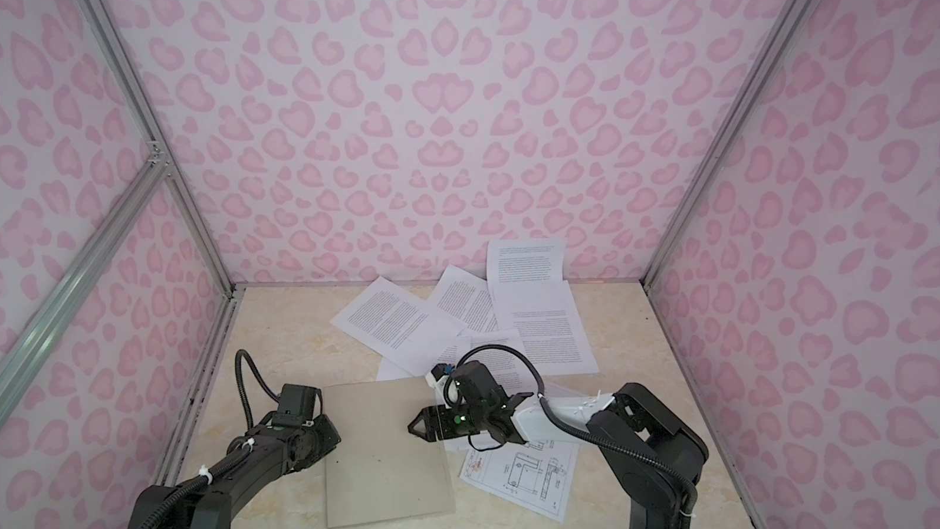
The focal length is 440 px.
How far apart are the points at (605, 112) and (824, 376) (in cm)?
62.9
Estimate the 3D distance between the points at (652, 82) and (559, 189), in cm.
27.1
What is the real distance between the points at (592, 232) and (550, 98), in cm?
38.1
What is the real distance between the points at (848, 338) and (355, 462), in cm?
87.8
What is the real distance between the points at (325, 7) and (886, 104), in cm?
89.0
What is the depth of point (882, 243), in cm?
65.7
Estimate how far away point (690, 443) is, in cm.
51.8
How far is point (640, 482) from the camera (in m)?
0.509
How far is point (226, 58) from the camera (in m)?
0.836
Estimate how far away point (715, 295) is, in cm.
101.1
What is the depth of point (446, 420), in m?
0.842
